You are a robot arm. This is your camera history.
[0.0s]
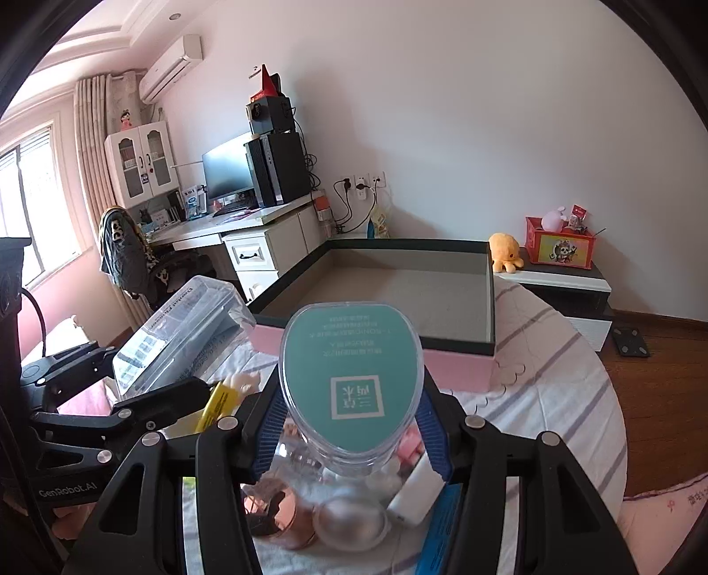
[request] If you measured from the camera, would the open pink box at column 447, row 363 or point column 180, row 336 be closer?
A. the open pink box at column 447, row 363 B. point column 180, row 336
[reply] B. point column 180, row 336
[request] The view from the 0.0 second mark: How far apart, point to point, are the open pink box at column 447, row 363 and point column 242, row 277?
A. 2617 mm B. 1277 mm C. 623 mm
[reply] B. 1277 mm
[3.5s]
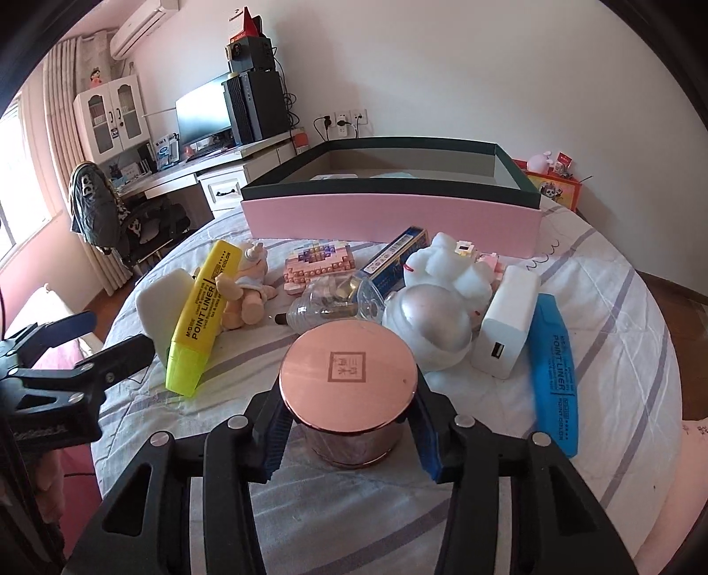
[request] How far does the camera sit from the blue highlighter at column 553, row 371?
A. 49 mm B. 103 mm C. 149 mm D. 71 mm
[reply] B. 103 mm
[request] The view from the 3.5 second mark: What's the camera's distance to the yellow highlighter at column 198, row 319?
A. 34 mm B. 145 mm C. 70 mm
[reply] B. 145 mm
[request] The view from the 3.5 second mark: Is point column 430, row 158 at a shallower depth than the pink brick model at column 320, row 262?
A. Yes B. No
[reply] B. No
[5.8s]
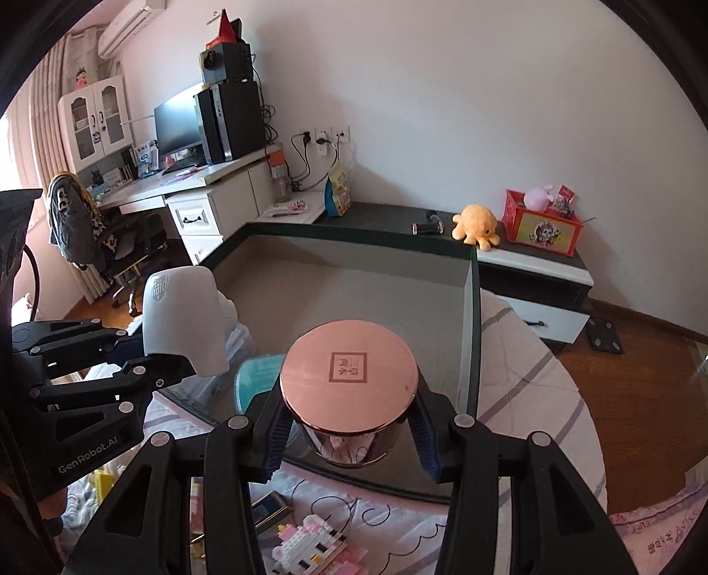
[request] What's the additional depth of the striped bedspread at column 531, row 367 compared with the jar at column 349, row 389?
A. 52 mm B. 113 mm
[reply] B. 113 mm
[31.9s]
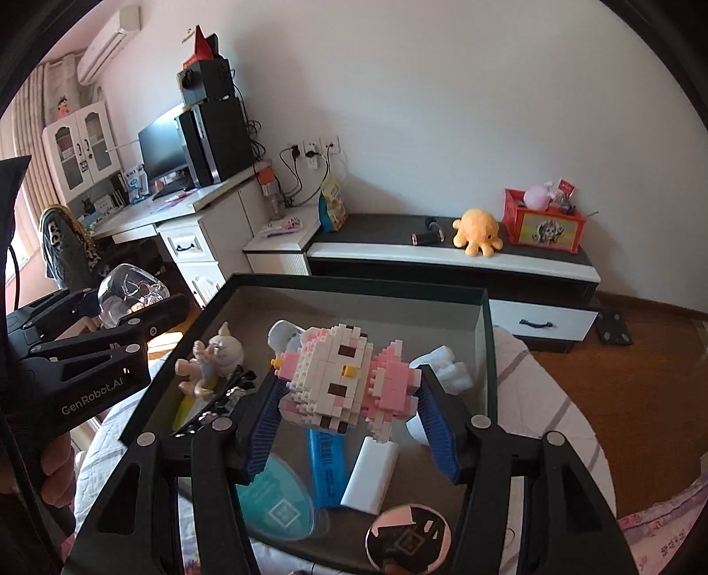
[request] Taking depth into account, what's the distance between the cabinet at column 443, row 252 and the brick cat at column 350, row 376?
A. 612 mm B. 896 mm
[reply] B. 896 mm
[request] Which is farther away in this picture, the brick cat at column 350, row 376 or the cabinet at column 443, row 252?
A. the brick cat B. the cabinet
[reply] B. the cabinet
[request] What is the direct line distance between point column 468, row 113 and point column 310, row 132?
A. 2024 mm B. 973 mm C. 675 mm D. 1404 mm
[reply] C. 675 mm
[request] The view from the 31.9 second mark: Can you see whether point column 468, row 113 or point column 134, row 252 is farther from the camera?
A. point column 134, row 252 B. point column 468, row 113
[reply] A. point column 134, row 252
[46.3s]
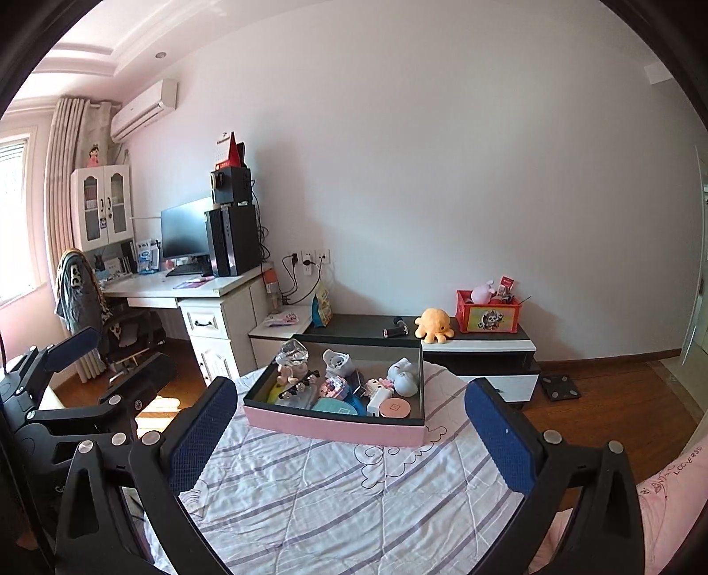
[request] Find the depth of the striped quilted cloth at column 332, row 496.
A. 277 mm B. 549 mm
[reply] A. 277 mm
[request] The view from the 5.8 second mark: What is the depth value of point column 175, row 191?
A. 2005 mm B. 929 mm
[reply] B. 929 mm
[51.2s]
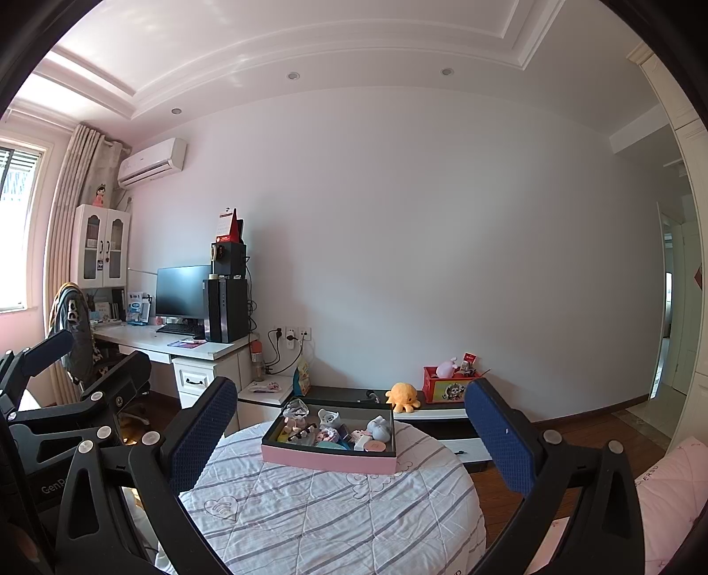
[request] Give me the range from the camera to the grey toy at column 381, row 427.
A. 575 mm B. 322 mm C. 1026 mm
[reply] A. 575 mm
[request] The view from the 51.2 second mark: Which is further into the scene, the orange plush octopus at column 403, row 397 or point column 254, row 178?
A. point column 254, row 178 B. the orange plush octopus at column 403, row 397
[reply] A. point column 254, row 178
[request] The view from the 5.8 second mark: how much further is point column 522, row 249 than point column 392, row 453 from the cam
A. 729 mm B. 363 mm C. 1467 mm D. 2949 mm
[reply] A. 729 mm
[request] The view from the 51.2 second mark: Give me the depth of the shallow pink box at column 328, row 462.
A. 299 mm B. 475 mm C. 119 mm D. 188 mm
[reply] B. 475 mm
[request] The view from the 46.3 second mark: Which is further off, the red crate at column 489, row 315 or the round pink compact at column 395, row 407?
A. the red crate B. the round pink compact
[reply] A. the red crate
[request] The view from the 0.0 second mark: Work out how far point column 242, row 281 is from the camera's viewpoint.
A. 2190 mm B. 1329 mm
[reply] B. 1329 mm
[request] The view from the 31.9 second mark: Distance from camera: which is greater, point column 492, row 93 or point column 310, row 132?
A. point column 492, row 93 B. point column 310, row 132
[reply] B. point column 310, row 132
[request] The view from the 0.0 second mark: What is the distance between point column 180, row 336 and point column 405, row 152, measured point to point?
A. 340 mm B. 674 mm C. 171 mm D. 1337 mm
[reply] D. 1337 mm
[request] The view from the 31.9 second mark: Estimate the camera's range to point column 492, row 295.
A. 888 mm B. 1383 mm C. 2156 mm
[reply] A. 888 mm
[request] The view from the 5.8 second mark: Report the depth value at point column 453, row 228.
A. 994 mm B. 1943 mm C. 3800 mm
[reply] A. 994 mm
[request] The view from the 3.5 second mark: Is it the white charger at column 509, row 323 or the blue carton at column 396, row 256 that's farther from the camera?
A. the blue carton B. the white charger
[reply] A. the blue carton
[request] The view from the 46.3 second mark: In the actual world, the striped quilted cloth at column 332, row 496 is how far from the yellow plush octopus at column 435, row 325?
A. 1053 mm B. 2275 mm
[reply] A. 1053 mm
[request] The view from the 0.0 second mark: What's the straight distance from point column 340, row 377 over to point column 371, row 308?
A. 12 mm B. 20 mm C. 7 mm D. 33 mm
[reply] D. 33 mm
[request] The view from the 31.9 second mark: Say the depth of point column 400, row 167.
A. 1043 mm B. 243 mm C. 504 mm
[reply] A. 1043 mm
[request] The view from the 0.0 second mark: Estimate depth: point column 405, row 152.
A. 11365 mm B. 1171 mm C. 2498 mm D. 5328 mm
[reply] B. 1171 mm
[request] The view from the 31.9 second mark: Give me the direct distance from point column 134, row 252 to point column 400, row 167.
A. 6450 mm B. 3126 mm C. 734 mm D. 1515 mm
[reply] D. 1515 mm
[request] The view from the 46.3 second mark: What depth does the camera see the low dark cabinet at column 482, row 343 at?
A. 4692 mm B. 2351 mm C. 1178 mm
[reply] C. 1178 mm
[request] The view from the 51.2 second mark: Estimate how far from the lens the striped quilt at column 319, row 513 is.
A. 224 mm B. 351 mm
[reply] B. 351 mm
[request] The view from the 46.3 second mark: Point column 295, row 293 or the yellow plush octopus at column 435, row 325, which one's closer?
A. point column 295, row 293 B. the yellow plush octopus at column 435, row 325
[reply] B. the yellow plush octopus at column 435, row 325
